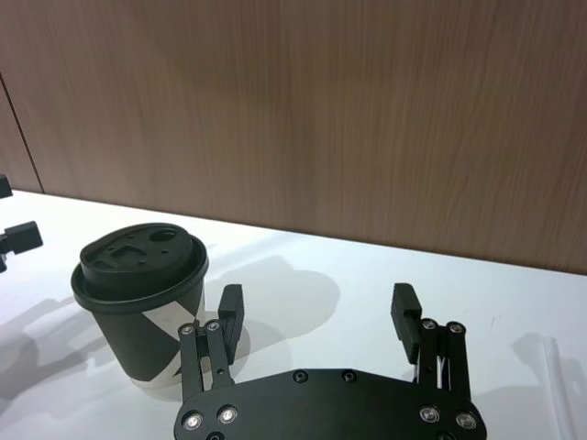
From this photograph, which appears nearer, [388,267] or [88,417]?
[88,417]

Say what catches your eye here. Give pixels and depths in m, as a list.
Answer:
- white straw [559,390]: 0.267 m

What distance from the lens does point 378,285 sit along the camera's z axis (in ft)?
1.243

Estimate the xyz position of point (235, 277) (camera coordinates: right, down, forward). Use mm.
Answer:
(-66, 63, 398)

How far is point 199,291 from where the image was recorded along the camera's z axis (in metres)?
0.256

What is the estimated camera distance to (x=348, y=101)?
1.252 ft

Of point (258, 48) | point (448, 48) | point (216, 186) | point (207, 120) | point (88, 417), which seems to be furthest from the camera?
point (216, 186)

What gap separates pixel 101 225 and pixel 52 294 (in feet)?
0.491

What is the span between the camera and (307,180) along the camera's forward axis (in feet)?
1.444

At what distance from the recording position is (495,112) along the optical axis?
0.343 m

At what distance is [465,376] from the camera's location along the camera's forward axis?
0.131 metres

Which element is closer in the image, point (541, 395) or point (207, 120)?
point (541, 395)

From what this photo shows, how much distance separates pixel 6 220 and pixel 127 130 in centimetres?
23.2

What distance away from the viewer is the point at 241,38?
0.386 m

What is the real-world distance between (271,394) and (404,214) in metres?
0.342

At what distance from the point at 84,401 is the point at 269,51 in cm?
36.1

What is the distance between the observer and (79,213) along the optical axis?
1.780 ft

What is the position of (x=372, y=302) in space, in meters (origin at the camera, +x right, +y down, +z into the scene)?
(0.077, 0.081, 0.356)
